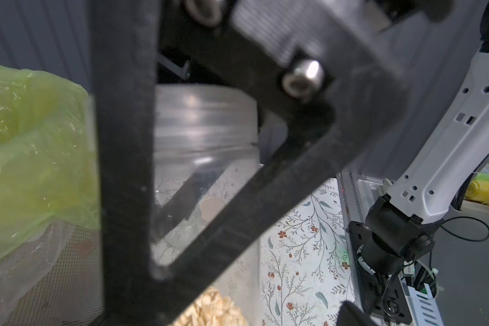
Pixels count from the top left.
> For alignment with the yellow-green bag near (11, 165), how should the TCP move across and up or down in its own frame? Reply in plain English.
137 mm left and 41 mm up, then it's aligned.
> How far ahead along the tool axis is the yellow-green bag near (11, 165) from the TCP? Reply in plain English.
64 mm in the pointing direction.
